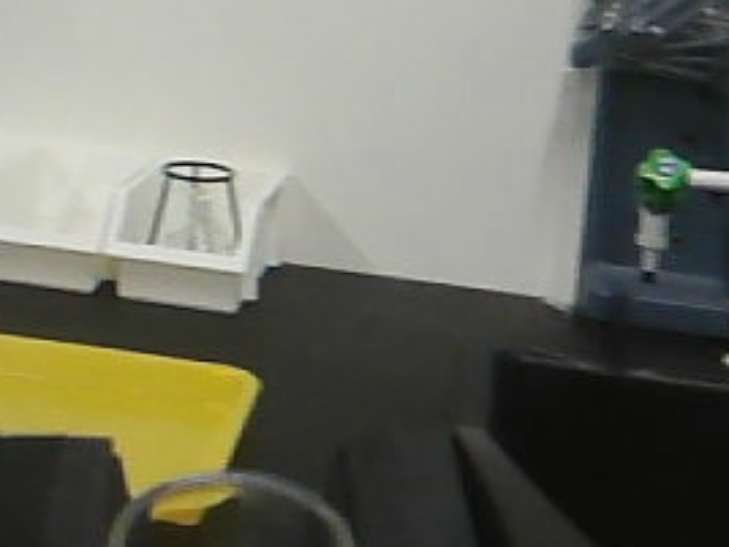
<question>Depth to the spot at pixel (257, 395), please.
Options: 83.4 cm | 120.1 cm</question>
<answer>120.1 cm</answer>
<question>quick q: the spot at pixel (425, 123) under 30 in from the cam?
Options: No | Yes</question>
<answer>No</answer>
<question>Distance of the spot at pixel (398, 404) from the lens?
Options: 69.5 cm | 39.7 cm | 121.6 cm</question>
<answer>121.6 cm</answer>
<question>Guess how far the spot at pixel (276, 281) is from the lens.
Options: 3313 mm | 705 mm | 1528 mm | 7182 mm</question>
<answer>1528 mm</answer>
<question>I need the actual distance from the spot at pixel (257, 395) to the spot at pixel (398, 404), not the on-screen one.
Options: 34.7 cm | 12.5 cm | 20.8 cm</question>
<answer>12.5 cm</answer>
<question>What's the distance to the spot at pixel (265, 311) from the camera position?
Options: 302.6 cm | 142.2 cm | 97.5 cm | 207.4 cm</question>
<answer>142.2 cm</answer>
